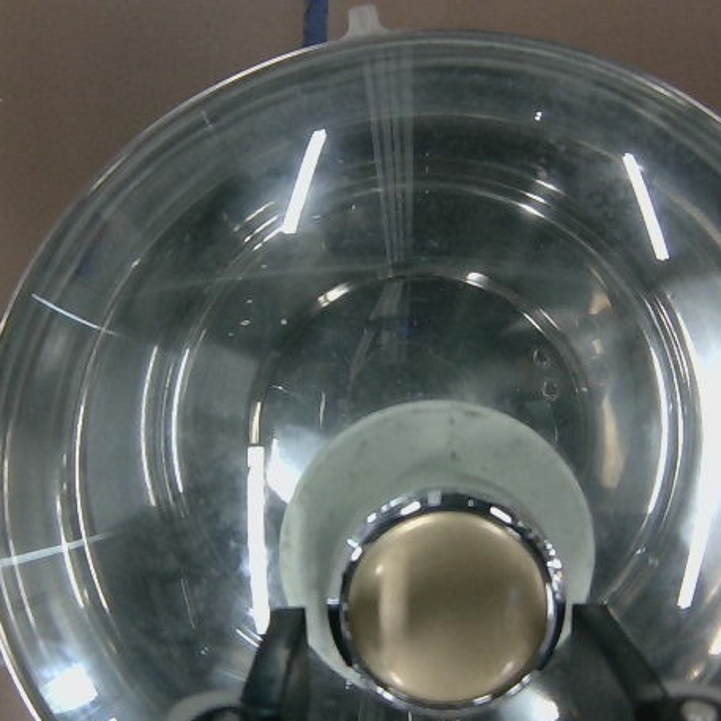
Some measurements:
Q1. Would the hand remain short of the lid following a 200 millimetres forward move along its axis? Reply YES or NO.
A1. NO

Q2. From the jaws, how far left or right is the lid? A rough figure will do.
A2. Left: 5 millimetres

Q3. In the wrist cam view, is the lid up or down from where the gripper points, and by how much? A rough figure will do.
A3. Up: 88 millimetres

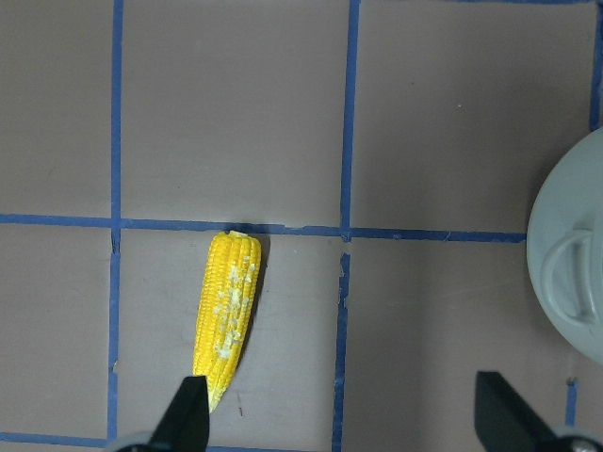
Q4. Would the hand remain short of the corn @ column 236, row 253 following a 200 millimetres forward move along its axis? Reply YES or NO.
A4. YES

Q5. From the jaws, how far left or right is the corn? A rough figure will do.
A5. Left: 76 millimetres

Q6. In the wrist cam view, is the corn up or down from where the gripper points, and by how much? A rough figure will do.
A6. Up: 7 millimetres

